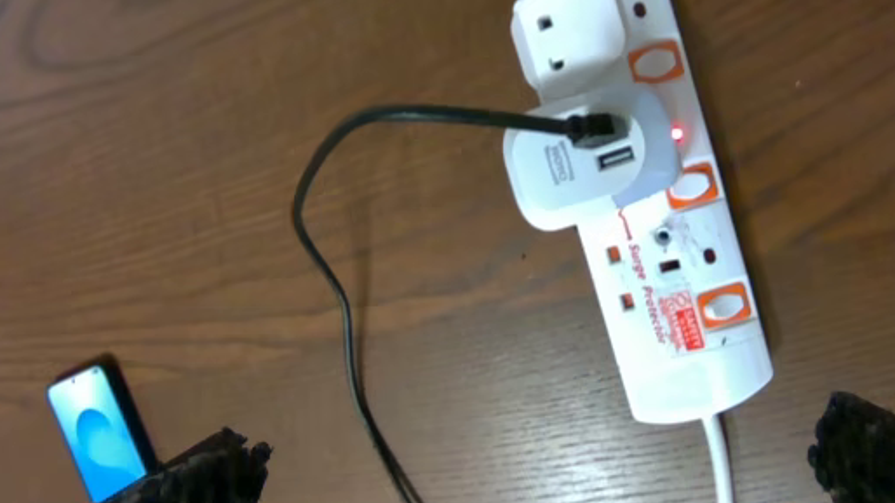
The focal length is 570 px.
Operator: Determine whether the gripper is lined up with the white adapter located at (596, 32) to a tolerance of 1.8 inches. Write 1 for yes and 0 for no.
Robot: 0
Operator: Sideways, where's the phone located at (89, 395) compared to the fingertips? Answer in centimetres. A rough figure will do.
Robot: Just about 31 centimetres left.
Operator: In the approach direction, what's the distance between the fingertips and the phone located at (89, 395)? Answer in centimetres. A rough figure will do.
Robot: 25 centimetres ahead.
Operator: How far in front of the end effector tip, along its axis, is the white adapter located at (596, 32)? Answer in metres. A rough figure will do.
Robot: That'd be 0.19 metres.
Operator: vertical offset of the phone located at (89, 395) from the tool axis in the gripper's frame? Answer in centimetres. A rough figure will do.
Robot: The gripper should go 19 centimetres down.
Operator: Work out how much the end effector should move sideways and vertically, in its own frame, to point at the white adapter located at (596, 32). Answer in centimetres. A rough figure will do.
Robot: Move 3 centimetres right and 6 centimetres up.
